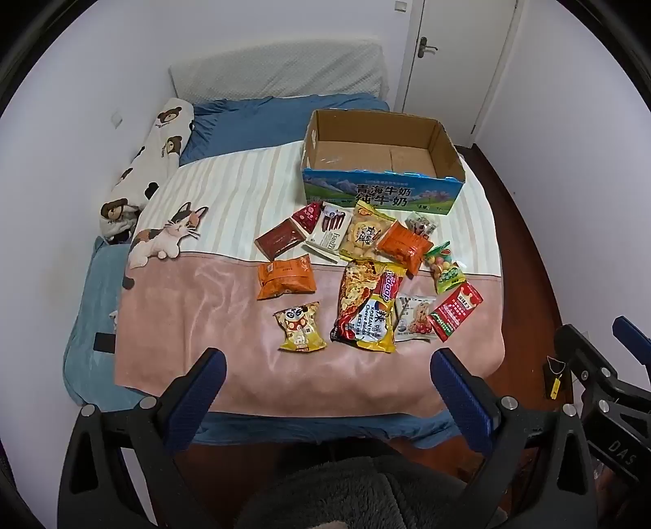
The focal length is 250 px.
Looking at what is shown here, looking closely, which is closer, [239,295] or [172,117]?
[239,295]

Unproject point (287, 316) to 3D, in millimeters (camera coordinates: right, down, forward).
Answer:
(-67, 67, 419)

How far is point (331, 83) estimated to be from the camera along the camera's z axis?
128.6cm

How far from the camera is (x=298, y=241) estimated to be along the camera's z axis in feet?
1.595

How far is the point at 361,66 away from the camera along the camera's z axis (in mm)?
1180

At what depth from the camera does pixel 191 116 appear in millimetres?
1111

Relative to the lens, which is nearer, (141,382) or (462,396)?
(462,396)

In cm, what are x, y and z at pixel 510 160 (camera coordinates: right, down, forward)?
(140.4, -88.2, 140.3)

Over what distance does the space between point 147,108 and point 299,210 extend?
4.228 ft

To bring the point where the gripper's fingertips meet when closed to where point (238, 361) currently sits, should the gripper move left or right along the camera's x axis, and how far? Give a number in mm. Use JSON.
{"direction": "left", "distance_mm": 150}

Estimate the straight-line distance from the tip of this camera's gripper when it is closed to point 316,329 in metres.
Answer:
0.288

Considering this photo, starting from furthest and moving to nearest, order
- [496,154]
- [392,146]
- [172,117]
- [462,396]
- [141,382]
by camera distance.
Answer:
[496,154] > [172,117] > [392,146] > [141,382] > [462,396]

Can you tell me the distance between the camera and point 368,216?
1.570 feet

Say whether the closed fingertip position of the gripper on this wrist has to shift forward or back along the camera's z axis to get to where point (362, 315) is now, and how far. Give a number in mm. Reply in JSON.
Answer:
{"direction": "forward", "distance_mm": 285}

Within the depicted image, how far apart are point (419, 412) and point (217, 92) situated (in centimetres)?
190.4

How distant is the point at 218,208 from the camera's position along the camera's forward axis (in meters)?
0.503

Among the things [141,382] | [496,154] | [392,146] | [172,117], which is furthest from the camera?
[496,154]

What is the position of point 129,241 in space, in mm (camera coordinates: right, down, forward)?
(-809, -144, 796)

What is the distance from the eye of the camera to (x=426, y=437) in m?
0.660

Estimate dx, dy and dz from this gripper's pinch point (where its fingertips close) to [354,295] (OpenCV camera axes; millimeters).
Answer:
(47, -3, 300)

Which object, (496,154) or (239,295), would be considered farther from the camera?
(496,154)

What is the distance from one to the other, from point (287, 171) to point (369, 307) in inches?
14.08

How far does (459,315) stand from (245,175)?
1.798 ft

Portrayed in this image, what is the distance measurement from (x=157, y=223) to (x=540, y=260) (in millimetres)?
2136

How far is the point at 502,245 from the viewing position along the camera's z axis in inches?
54.74

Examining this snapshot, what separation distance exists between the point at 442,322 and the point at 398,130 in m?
0.460

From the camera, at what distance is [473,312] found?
43.2 cm
